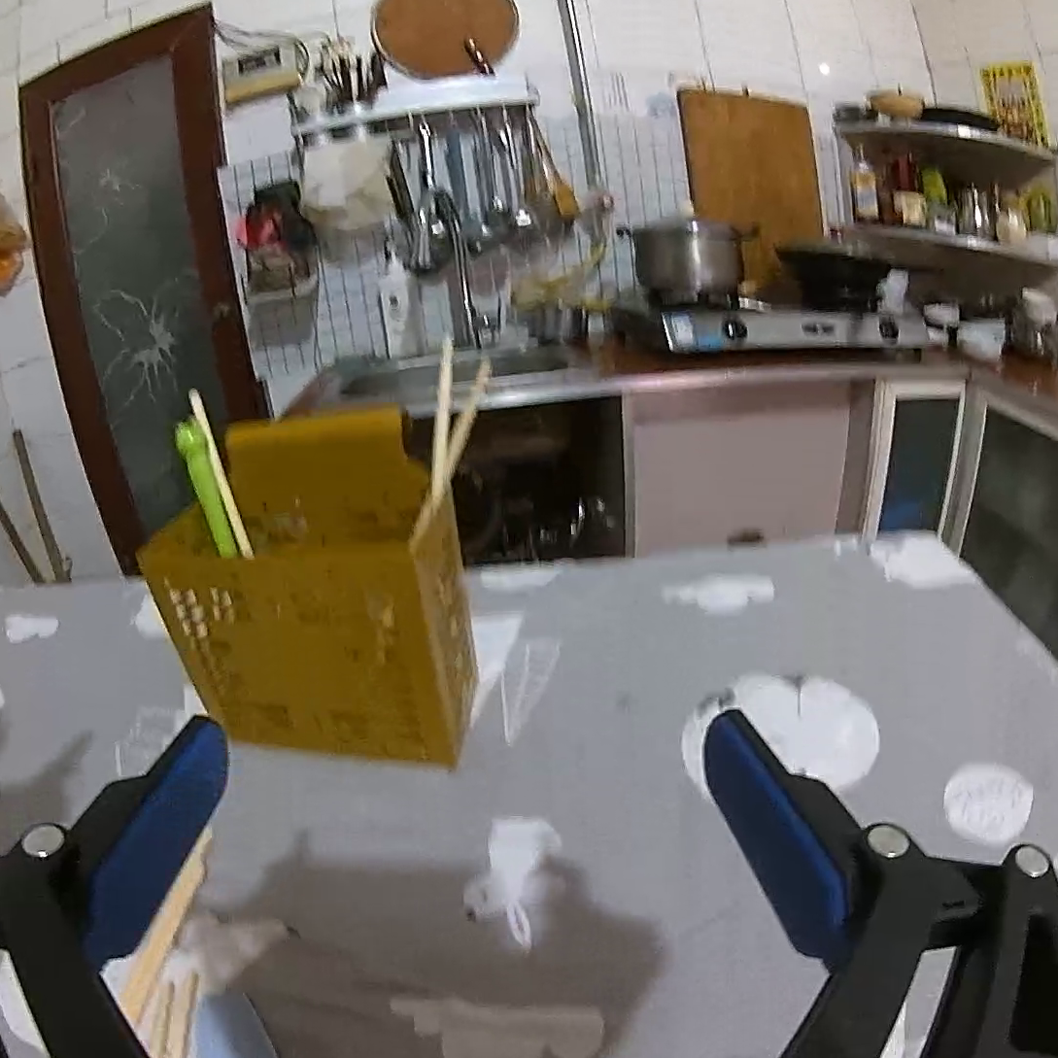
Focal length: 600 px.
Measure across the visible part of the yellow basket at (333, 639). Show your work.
Actual span ≈ 18.1 cm
Edges: (285, 420), (323, 751)
Apparent span = √((323 - 285)² + (751 - 420)²) = 333 px
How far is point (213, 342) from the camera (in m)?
1.45
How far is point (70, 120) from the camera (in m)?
1.11
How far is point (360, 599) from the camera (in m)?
0.26
